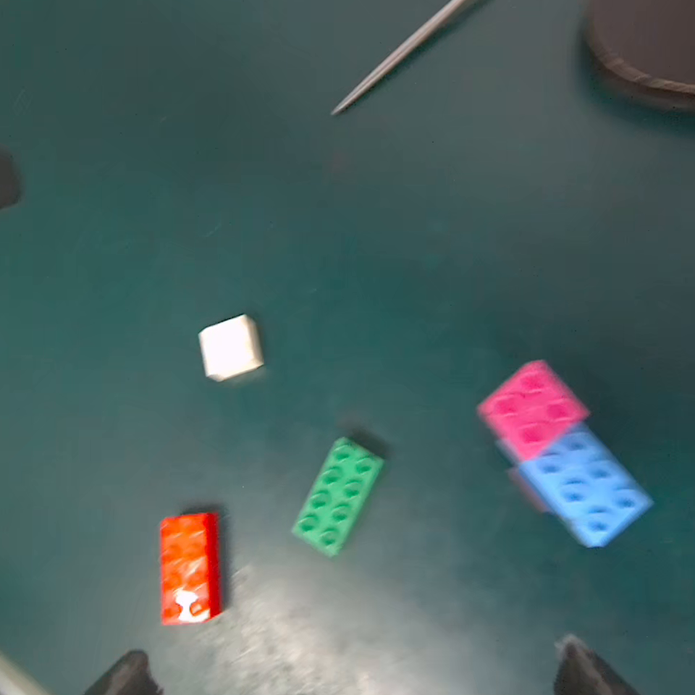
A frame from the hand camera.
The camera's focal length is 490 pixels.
**Question:** Does aligning the hand with the pink brick at (533, 407) involve moving right?
**Answer:** Yes.

**Question:** How much farther forward along the gripper's pointing direction is the pink brick at (533, 407) than the fingertips? I need it in millimetres. Roughly is fine. Reply in plain English.
**Answer:** The axial distance from the jaws to the pink brick at (533, 407) is 139 millimeters.

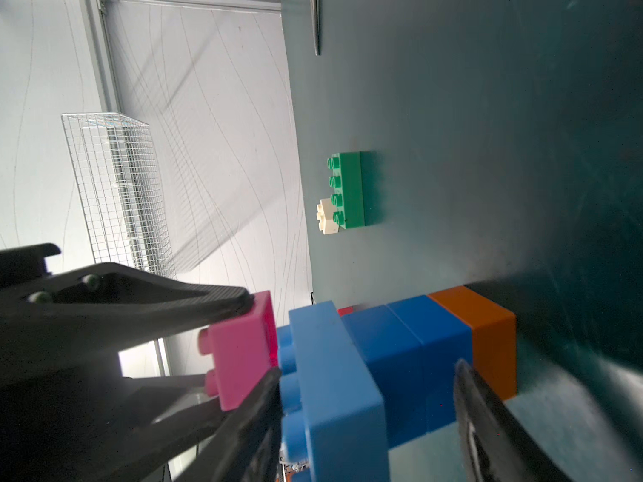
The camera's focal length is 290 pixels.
**Question:** Does aligning the hand with the orange brick involve moving right?
**Answer:** Yes.

**Question:** How much farther forward along the gripper's pointing direction is the orange brick than the fingertips? I need it in millimetres. Roughly is fine. Reply in plain English.
**Answer:** The axial distance from the jaws to the orange brick is 10 millimeters.

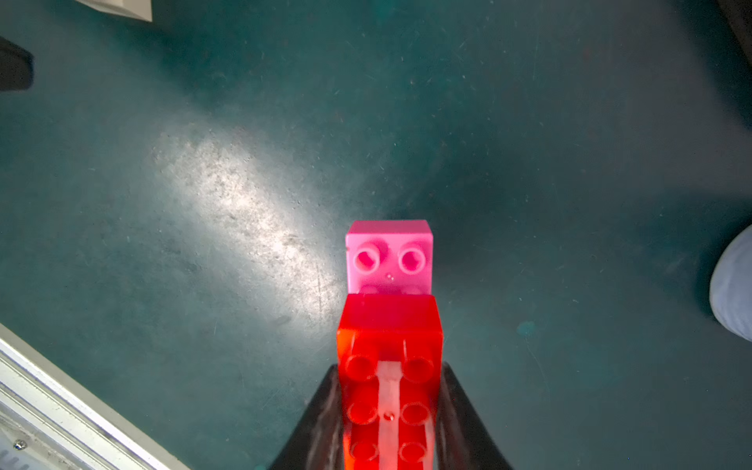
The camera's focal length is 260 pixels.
**Question:** How much farther forward along the gripper's pointing direction is the pink brick at (388, 254) than the fingertips? I need it in millimetres. Roughly is fine. Reply in plain English.
**Answer:** The axial distance from the jaws to the pink brick at (388, 254) is 22 millimeters.

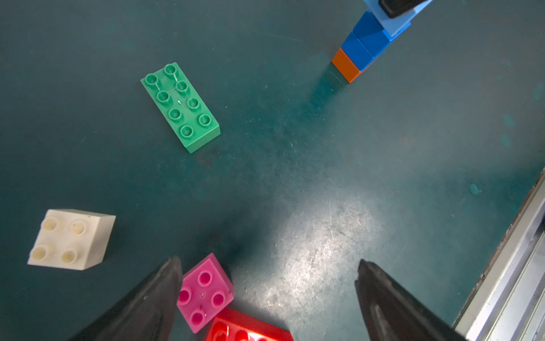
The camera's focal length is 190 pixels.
**Question:** How much farther forward along the gripper's pointing direction is the red brick at (248, 327) than the fingertips? I need it in millimetres. Roughly is fine. Reply in plain English.
**Answer:** The axial distance from the jaws to the red brick at (248, 327) is 8 millimeters.

